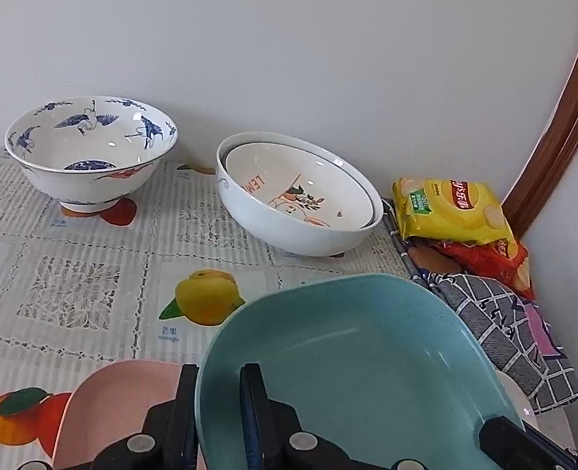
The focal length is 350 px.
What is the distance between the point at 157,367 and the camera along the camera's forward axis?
0.204 meters

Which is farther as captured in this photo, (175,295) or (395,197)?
(395,197)

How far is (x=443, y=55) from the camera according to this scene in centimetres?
44.4

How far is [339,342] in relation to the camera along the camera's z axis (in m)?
0.145

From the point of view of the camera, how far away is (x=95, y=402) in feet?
0.580

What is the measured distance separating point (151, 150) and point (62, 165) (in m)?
0.109

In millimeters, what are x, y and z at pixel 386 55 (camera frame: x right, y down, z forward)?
(146, -250, 435)

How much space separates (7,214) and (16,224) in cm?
2.3

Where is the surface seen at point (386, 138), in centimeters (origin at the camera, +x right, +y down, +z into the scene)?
(15.4, -15.0, 52.0)

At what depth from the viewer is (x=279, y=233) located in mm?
328

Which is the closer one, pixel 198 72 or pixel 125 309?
pixel 125 309

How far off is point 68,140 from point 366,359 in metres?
0.392

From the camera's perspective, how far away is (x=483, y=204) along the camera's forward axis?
45.6cm

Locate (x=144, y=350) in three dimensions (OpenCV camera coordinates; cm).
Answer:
(-10.7, 8.5, 23.6)

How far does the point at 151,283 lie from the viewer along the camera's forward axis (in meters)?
0.282

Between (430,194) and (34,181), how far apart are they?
1.589ft

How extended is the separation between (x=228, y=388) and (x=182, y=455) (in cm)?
4.4

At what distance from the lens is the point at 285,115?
0.463 metres

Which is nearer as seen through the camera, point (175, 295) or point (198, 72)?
point (175, 295)

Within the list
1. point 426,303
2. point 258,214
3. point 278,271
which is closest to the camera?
point 426,303

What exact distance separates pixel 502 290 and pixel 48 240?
1.794 ft

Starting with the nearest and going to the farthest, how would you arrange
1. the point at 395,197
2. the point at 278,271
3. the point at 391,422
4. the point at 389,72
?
the point at 391,422, the point at 278,271, the point at 389,72, the point at 395,197

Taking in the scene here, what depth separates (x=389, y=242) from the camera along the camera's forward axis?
1.586 feet
